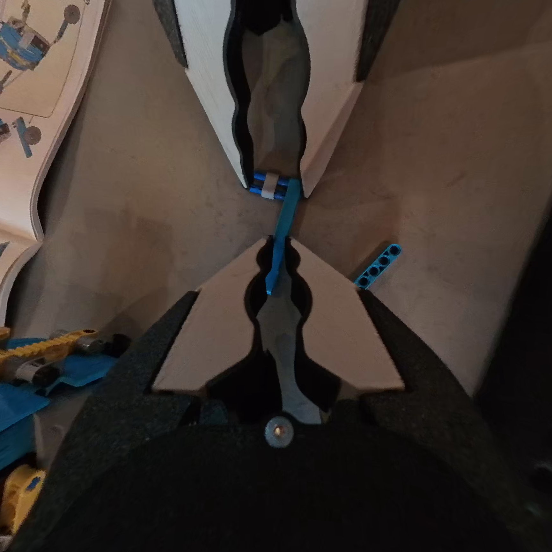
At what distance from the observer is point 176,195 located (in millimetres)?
171

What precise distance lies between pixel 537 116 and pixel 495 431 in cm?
16.7

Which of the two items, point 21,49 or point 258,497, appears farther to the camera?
point 21,49

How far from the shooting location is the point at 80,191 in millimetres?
183

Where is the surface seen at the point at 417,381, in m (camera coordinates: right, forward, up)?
(0.036, 0.065, -0.026)

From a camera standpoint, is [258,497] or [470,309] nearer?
[258,497]

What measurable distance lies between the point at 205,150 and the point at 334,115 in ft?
0.312

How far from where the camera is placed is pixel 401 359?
7.1 cm

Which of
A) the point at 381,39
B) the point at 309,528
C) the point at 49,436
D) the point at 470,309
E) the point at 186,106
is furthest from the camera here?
the point at 186,106

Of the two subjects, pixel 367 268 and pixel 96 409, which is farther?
pixel 367 268

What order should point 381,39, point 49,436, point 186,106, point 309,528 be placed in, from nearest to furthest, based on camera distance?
1. point 309,528
2. point 381,39
3. point 49,436
4. point 186,106

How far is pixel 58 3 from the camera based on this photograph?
0.595ft

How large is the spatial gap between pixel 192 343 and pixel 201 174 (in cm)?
12.9

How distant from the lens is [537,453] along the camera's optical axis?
119 mm

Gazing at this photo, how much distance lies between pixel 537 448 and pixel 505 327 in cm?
5.5

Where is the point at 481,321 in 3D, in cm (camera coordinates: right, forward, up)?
(11.3, 14.0, -2.4)

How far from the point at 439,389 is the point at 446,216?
4.53 inches

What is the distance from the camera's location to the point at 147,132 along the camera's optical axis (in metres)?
0.174

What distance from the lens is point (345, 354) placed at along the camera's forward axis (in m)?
0.072

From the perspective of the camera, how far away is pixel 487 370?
5.48 inches

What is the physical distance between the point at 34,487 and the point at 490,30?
30.1cm

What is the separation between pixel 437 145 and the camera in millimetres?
142

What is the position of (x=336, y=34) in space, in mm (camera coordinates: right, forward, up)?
(21, 87, 86)
